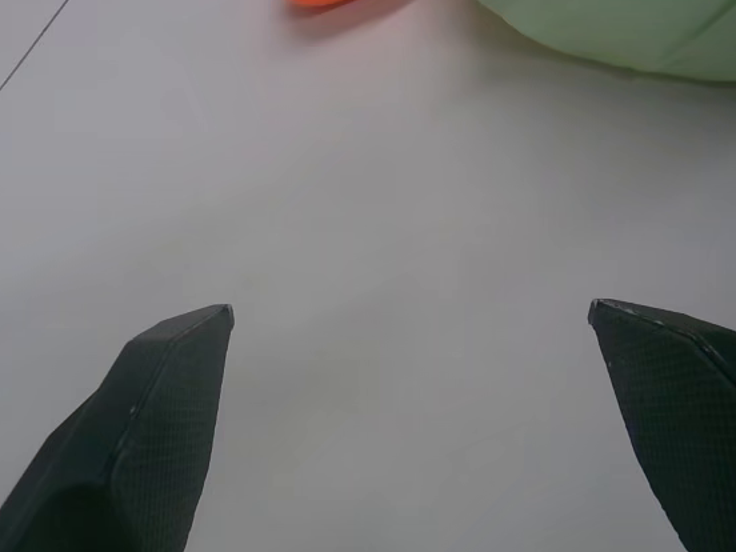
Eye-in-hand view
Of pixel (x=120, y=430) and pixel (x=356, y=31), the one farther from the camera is pixel (x=356, y=31).
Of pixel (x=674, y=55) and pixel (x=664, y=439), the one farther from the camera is pixel (x=674, y=55).
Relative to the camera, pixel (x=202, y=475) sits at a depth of 8.0cm.
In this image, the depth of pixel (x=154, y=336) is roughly 7.5cm.
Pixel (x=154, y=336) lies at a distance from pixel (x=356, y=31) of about 22.5cm.
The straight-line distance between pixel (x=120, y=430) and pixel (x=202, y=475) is 2.5cm.
